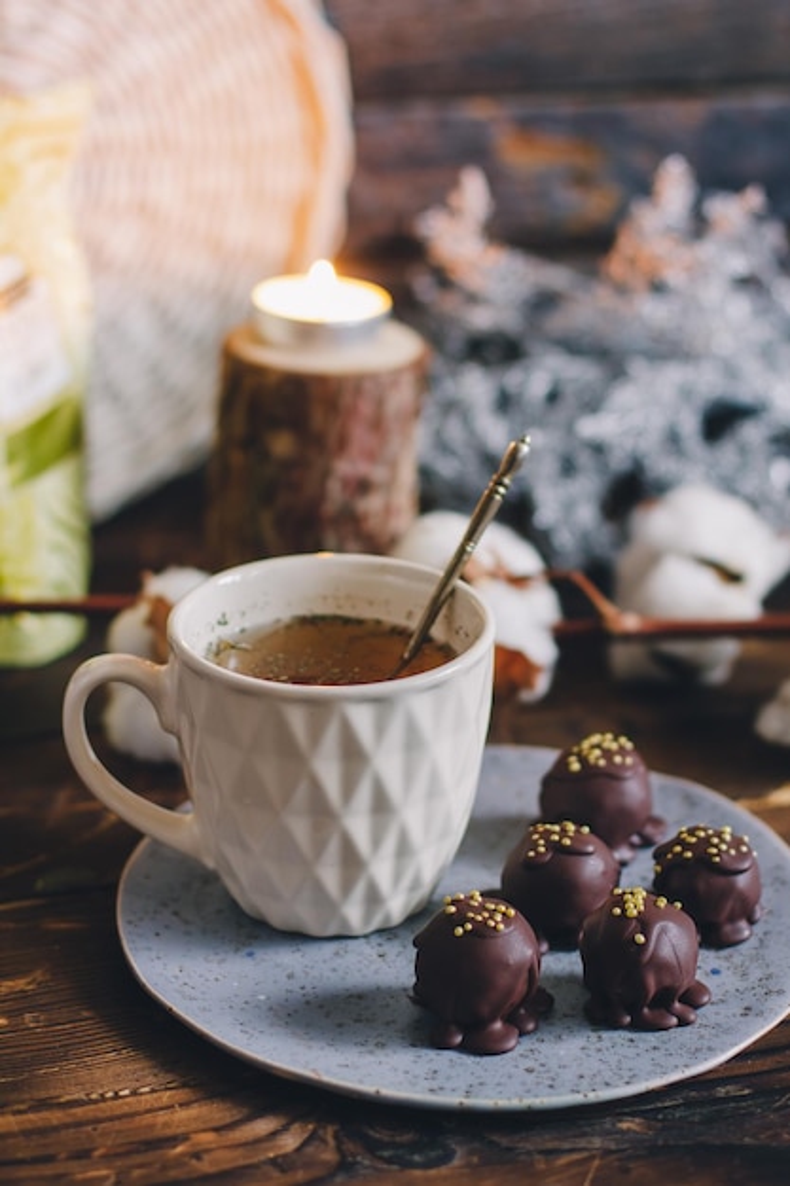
**What distance is the long-handled spoon from the camera at (mm)? Digits only.**
552

**Compute the depth of the wooden log candle holder in camera coordinates. In mm, please. Digits only.**
701

**Which is closer to the camera if you compare the lit candle and the white ceramic cup?**
white ceramic cup

**Which one is deeper in the image, the dark chocolate truffle @ column 480, row 974 or the spot at column 211, row 317?**
spot at column 211, row 317

**Compute the norm of the vector from the white ceramic cup @ column 309, row 751 to the dark chocolate truffle @ column 480, row 974. In mm, please. Digits only.**
65

